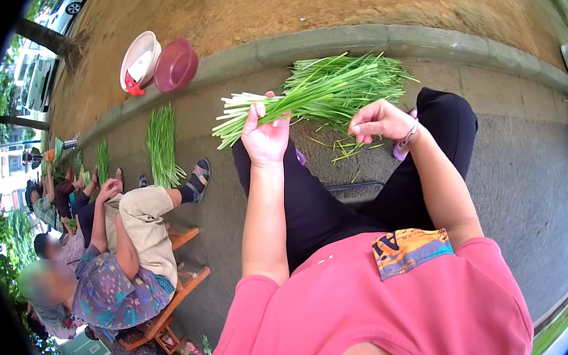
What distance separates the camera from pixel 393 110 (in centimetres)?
29.1

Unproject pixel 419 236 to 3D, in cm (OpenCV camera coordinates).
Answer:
(17.3, 7.8, 21.8)

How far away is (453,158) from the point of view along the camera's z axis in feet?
0.921

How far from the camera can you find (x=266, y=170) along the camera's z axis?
0.357m

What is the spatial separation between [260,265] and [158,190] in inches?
23.97

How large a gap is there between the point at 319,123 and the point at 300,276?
2.155 ft

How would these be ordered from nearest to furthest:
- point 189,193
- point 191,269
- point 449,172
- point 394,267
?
point 394,267, point 449,172, point 189,193, point 191,269

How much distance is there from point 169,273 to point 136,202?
0.309 metres

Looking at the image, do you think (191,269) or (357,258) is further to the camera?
(191,269)

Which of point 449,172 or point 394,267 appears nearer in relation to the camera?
point 394,267

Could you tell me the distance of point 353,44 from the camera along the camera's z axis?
23.43 inches

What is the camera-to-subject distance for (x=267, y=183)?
0.354 meters

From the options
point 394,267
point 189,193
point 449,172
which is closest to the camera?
point 394,267

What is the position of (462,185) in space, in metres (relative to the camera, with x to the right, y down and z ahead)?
(0.295, 0.016, 0.250)

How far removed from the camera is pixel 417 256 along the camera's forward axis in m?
0.197

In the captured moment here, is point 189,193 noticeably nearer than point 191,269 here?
Yes

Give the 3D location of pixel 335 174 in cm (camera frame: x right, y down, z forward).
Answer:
(20.6, -1.2, 81.4)

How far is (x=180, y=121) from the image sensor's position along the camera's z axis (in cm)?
100.8

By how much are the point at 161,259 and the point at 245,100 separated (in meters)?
0.695

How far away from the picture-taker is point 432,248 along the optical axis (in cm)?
19.2

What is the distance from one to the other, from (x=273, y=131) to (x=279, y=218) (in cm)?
15.4

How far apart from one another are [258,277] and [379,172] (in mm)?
646

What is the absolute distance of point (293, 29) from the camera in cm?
70.5
